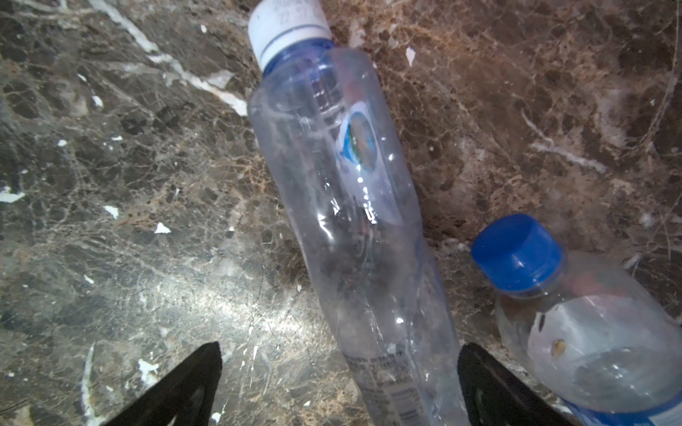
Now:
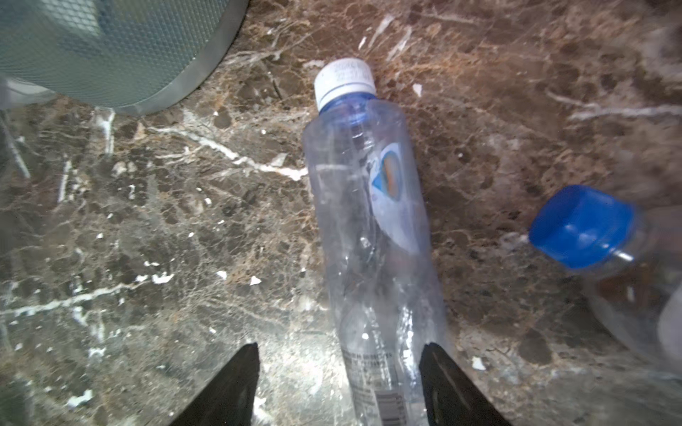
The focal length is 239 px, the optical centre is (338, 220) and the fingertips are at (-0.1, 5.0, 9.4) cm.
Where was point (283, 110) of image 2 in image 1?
[238, 9]
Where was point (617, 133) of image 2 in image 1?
[557, 173]
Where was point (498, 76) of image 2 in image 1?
[488, 77]
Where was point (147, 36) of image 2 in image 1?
out of view
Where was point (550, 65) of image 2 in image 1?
[533, 86]
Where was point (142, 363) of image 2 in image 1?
out of view
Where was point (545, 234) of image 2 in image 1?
[488, 254]
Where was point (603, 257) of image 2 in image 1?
[528, 288]
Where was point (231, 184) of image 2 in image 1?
[141, 89]
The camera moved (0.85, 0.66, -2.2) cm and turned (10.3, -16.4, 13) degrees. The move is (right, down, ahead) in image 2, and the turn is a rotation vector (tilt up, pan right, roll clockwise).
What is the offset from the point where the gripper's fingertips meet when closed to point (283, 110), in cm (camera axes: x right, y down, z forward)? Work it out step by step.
Same point in image 1: (238, 9)
Lens distortion: small
Without the rotation = (238, 9) rotated by (-10.3, 16.4, -13) degrees = (287, 104)
Shift in y = 104 - 110 = -6 px, too small to triangulate
Depth: about 17.4 cm
Right of the camera: about -4.0 cm
Down from the camera: about -7.5 cm
Offset = (right, down, depth) - fingertips = (-4.0, -7.5, 17.4) - (-0.1, 5.0, 9.4) = (-3.9, -12.5, 8.0) cm
Between the fingers? no
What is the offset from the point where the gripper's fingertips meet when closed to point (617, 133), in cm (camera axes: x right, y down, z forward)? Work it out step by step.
Same point in image 1: (557, 173)
Lens distortion: small
Without the rotation = (557, 173) rotated by (-10.3, 16.4, -13) degrees = (695, 133)
Shift in x = 695 - 617 = 78 px
Pixels from centre = 695 - 338 = 357 px
Depth = (focal length * move right - pixels from centre * move ahead) / shift = (239 * 0.85 - 357 * (-2.2)) / 78 = (203.15 - (-785.4)) / 78 = 988.55 / 78 = 12.7 cm
Right of the camera: about 14.9 cm
Down from the camera: about -4.4 cm
Offset = (right, down, depth) - fingertips = (14.9, -4.4, 12.7) - (-0.1, 5.0, 9.4) = (15.0, -9.4, 3.3) cm
Between the fingers? no
